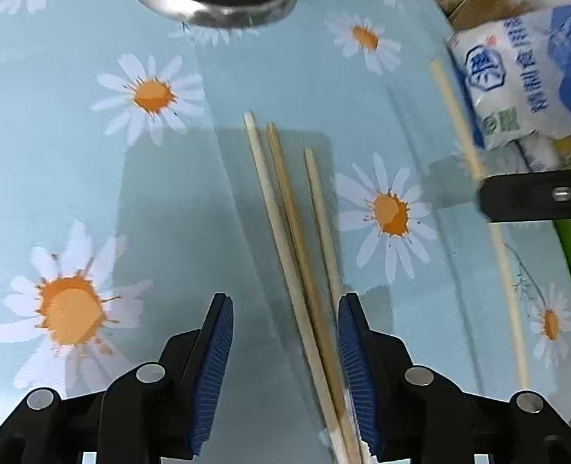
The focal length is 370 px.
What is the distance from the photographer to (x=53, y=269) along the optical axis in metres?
0.124

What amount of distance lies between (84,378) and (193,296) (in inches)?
2.13

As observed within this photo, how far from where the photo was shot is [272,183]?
0.555 ft

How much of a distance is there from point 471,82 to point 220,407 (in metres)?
0.271

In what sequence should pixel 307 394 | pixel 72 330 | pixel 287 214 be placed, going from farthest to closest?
pixel 287 214 > pixel 307 394 > pixel 72 330

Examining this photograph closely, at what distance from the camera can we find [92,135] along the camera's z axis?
145mm

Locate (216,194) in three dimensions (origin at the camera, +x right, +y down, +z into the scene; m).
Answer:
(-0.030, -0.016, 0.158)

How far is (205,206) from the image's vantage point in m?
0.155

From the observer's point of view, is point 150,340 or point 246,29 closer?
point 150,340

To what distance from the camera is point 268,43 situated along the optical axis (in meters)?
0.198

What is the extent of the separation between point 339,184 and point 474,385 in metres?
0.133

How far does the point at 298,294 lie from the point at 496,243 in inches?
5.62

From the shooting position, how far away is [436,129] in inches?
8.90

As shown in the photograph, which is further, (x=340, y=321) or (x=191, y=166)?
(x=191, y=166)

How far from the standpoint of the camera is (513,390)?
183 millimetres

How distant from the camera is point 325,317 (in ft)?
0.514

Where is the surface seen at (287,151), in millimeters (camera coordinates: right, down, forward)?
(1, -39, 178)
